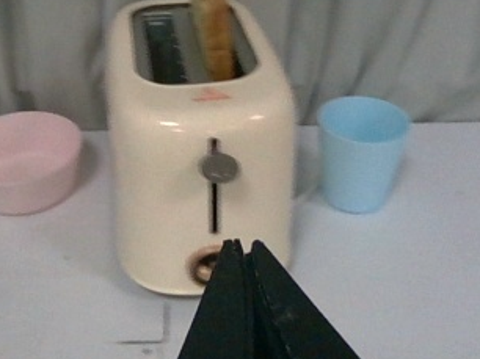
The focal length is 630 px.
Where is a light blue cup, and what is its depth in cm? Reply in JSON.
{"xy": [363, 129], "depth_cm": 56.7}
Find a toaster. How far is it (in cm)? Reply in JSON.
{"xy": [203, 148], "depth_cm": 39.9}
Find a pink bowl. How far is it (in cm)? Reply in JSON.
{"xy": [18, 159], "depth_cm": 62.5}
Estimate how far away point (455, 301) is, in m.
0.467
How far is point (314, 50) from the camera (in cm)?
61.1
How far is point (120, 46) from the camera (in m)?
0.490
